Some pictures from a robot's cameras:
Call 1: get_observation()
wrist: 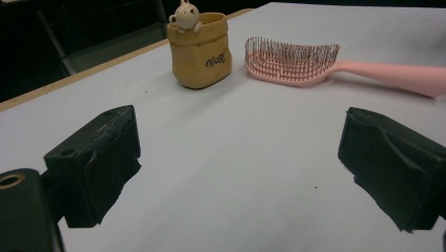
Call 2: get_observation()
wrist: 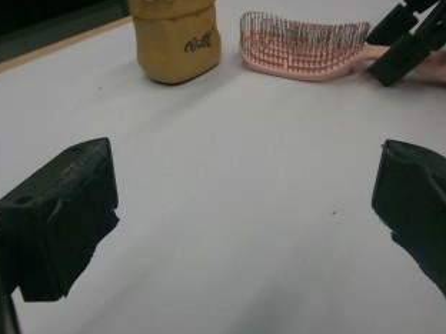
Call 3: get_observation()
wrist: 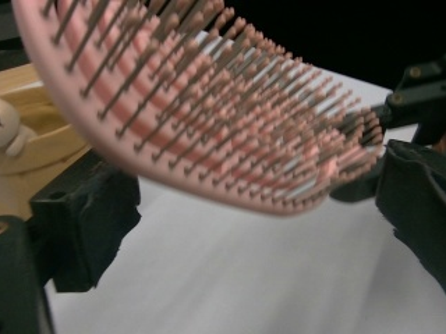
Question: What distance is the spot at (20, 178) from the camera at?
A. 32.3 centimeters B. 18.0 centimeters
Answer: B.

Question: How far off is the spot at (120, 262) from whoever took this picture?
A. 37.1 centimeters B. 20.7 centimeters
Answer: B.

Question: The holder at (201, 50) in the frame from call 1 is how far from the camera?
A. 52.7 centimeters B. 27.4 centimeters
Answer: B.

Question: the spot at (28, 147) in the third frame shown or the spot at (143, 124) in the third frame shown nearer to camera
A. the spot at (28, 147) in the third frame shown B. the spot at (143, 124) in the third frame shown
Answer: B.

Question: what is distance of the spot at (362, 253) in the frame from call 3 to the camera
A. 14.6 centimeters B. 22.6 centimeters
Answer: B.

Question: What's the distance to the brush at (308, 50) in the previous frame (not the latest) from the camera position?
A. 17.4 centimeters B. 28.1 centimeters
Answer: B.

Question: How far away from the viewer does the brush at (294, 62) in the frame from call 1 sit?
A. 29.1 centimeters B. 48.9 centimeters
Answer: A.

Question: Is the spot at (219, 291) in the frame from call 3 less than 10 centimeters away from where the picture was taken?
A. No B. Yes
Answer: A.

